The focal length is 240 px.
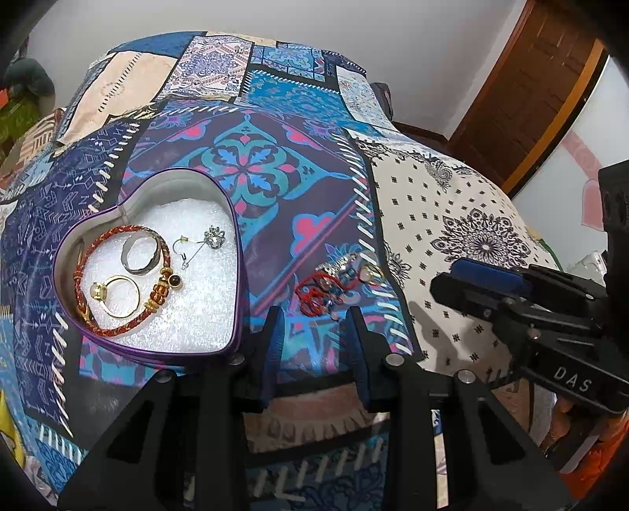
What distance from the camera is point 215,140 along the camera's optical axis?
0.16 metres

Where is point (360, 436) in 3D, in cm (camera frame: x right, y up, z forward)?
(2.2, -9.2, 9.4)

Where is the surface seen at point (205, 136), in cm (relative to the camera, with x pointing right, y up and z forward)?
(-8.8, 9.3, 16.2)

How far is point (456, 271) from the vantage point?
0.15m

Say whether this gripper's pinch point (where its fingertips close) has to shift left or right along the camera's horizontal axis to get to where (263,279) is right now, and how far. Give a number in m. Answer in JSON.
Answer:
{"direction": "left", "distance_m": 0.029}

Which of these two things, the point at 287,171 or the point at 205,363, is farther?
the point at 287,171

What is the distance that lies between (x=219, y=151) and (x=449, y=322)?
8.50 inches

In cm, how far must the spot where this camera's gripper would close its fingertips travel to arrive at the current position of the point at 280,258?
4.0

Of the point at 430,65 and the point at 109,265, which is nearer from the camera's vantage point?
the point at 109,265

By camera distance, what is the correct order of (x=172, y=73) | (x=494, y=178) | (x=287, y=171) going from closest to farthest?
(x=287, y=171)
(x=172, y=73)
(x=494, y=178)

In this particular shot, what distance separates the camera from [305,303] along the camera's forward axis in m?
0.14

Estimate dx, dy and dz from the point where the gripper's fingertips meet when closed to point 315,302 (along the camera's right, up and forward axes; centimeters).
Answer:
(0.0, 0.7, 0.8)

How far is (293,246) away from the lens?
150mm

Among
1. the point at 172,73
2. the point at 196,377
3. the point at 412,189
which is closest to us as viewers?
the point at 196,377

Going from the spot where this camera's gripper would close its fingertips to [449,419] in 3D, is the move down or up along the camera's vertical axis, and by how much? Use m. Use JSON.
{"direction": "down", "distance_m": 0.018}

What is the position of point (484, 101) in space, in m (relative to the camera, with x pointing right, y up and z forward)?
(1.373, 1.232, 1.305)

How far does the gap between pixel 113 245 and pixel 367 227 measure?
0.548ft

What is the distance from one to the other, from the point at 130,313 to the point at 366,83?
2.381ft

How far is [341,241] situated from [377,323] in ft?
0.20

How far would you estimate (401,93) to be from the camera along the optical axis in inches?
54.75

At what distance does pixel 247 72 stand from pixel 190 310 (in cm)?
53.1

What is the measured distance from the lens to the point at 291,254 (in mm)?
148

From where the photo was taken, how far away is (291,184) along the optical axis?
16.2cm

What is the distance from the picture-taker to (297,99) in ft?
1.38

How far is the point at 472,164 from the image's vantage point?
161.1 centimetres

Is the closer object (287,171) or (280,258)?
(280,258)

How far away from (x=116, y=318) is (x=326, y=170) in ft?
0.54
